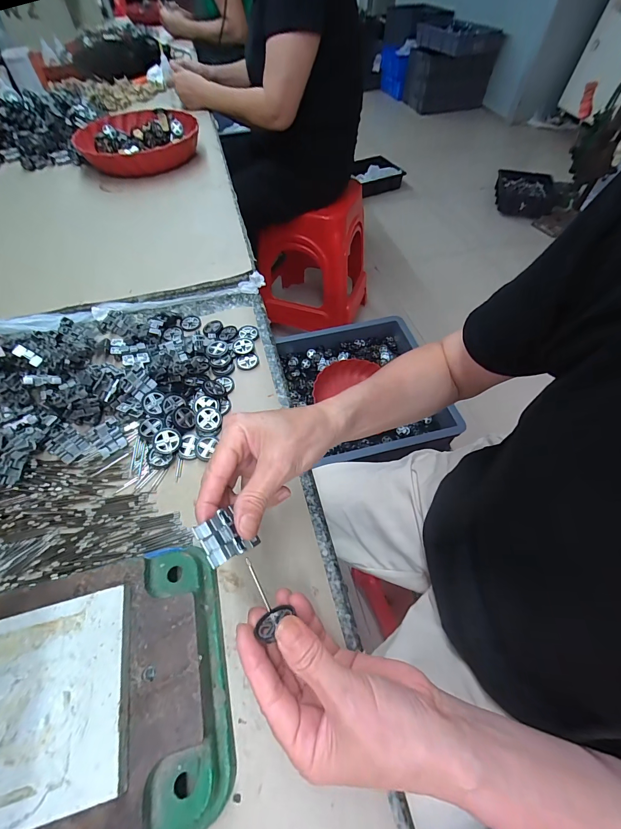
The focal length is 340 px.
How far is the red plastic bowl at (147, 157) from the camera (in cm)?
69.2
